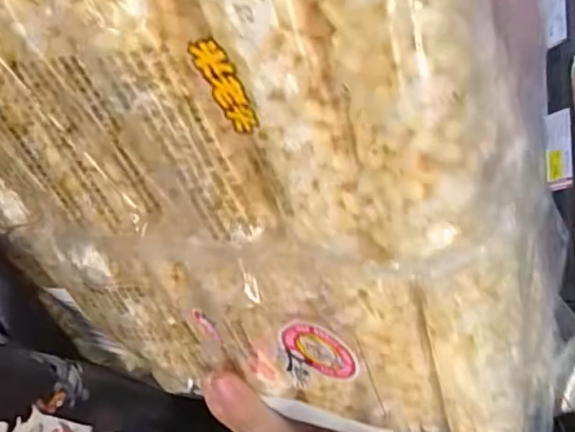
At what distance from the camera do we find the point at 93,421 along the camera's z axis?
0.284 meters

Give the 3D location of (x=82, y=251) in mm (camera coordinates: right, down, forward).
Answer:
(-82, 14, 241)

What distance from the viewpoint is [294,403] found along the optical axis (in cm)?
25.0

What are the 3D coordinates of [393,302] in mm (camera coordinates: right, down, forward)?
(33, 27, 187)

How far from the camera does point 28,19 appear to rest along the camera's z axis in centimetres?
16.4

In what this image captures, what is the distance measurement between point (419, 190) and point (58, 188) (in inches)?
5.17

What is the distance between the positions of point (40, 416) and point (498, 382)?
0.180 m

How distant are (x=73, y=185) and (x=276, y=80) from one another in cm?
10.1

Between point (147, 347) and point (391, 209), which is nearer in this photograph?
point (391, 209)

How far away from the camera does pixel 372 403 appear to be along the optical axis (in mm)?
224

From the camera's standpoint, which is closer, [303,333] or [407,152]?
[407,152]

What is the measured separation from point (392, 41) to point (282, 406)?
0.596ft

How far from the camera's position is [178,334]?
255mm

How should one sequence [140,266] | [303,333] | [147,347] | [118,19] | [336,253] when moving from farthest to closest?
1. [147,347]
2. [140,266]
3. [303,333]
4. [336,253]
5. [118,19]

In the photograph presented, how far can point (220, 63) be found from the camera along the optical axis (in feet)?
0.445

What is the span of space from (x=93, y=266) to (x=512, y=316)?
0.537ft

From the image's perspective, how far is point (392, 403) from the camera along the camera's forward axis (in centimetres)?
22.4

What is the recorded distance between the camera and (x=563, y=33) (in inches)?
30.86

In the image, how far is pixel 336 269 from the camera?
181mm

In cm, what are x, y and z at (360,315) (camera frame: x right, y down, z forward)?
(2.3, 3.2, 19.2)

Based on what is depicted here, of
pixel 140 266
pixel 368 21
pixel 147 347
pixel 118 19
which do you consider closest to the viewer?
pixel 368 21

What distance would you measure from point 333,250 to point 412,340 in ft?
0.166
